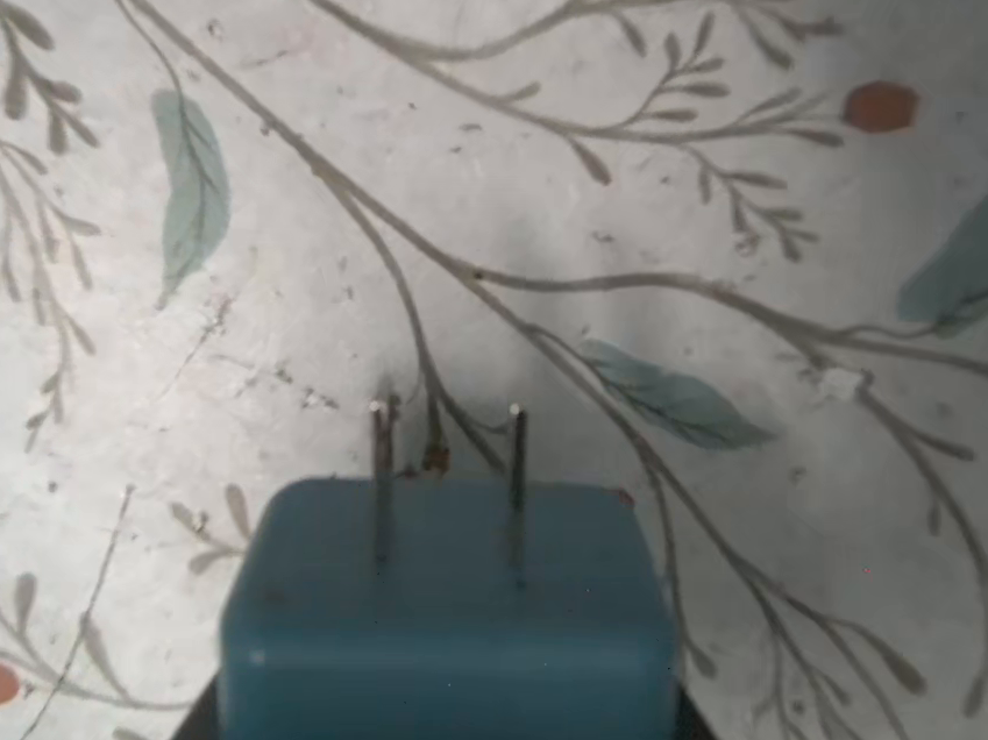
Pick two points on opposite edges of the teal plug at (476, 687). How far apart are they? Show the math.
Physical size: about 3.9 cm
Edges: (217, 687), (680, 687)
Apparent size = 680 - 217 = 463 px
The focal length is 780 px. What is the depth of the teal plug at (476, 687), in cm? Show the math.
Depth = focal length * physical size / apparent size = 780 * 3.9 / 463 = 6.6 cm
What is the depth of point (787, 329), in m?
0.11
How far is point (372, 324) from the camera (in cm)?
10.8
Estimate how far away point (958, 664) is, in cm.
11.3
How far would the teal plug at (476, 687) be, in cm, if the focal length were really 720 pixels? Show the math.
Depth = focal length * physical size / apparent size = 720 * 3.9 / 463 = 6.1 cm
